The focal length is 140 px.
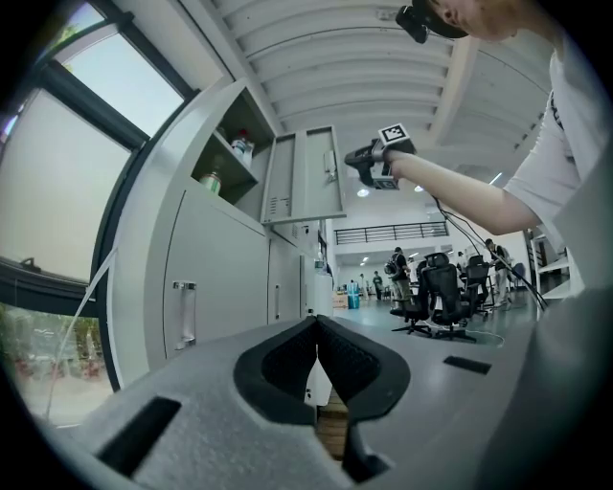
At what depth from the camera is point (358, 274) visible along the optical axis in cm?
604.9

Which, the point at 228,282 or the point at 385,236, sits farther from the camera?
the point at 385,236

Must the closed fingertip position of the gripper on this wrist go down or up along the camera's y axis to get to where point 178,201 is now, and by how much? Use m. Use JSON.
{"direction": "up", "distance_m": 0.124}

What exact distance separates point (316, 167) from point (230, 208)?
324 mm

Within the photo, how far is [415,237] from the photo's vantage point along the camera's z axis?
224.30 inches

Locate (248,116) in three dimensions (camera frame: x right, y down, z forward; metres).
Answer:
(-0.232, -0.490, 0.416)

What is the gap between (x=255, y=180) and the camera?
496 mm

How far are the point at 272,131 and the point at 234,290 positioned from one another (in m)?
0.614

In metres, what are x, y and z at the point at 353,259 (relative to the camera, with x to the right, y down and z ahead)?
(1.960, 0.653, 6.265)

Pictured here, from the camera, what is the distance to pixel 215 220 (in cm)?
25.8

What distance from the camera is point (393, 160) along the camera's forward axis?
11.45 inches

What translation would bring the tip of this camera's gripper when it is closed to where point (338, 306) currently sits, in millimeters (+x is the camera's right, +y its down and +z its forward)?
(939, 1982, 4406)

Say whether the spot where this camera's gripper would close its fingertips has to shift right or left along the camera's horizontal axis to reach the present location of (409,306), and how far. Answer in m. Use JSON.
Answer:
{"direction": "right", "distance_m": 1.399}

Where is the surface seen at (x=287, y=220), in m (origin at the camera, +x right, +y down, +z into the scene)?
(-0.068, -0.076, 0.438)

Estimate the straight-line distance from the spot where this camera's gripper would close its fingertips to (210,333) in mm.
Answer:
243

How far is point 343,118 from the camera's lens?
1.281 meters

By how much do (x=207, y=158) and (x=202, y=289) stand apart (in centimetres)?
39.3

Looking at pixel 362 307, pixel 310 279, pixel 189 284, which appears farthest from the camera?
pixel 362 307

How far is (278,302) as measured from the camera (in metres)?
0.456

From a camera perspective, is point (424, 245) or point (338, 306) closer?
point (338, 306)

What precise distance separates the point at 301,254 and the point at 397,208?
6.908 metres

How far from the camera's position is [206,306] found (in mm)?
217

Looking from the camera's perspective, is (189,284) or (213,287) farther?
(213,287)

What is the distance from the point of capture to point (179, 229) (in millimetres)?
184

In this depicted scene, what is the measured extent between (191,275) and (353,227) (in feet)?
21.538

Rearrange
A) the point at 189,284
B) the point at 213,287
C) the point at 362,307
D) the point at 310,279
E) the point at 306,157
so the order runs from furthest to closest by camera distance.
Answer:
1. the point at 362,307
2. the point at 310,279
3. the point at 306,157
4. the point at 213,287
5. the point at 189,284

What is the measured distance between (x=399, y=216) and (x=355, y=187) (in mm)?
2431
